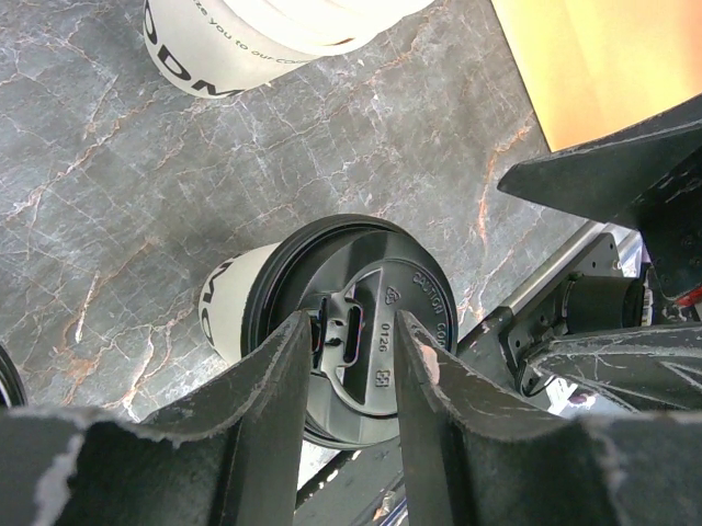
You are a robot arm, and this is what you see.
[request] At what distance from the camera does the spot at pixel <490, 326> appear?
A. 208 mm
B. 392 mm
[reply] B. 392 mm
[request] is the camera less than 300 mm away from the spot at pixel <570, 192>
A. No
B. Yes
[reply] B. Yes
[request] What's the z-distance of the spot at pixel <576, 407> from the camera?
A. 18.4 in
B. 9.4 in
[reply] A. 18.4 in
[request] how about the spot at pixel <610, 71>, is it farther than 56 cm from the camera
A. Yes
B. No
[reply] B. No
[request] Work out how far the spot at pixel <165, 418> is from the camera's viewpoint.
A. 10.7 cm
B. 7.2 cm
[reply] B. 7.2 cm
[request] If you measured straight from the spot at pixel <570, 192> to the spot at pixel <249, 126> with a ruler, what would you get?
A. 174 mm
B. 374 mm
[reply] A. 174 mm
